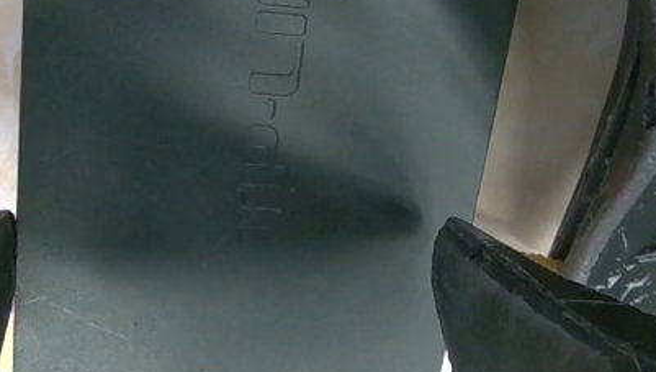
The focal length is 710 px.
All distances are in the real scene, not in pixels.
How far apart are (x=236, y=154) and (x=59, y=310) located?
5.3cm

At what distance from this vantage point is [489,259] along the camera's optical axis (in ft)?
0.416

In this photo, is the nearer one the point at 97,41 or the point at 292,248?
the point at 97,41

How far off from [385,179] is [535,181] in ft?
0.190

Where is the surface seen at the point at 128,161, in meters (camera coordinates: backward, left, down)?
(-0.145, 0.042, -0.005)

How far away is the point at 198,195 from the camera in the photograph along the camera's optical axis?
0.492 ft

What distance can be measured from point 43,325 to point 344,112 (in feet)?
0.269

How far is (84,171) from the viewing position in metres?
0.143

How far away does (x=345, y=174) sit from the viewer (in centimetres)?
15.7

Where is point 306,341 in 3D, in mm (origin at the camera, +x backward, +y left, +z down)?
(-168, 6, 36)

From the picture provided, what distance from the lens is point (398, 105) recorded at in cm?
15.6

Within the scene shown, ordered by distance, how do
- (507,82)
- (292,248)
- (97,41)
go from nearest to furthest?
(97,41) < (292,248) < (507,82)

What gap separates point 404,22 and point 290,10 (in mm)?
25

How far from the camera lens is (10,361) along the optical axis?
0.195 metres

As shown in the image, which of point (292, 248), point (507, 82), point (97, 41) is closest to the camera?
point (97, 41)

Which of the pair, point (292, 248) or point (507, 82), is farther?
point (507, 82)

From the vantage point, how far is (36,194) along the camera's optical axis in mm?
142

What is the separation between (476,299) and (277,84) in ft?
0.189

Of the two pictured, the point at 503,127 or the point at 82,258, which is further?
the point at 503,127

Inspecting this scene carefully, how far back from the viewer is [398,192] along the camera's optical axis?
0.162 meters

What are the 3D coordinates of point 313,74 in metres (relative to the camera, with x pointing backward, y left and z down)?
(-0.150, 0.004, -0.024)

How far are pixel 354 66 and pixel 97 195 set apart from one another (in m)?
0.061

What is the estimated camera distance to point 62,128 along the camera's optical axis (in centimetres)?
14.0
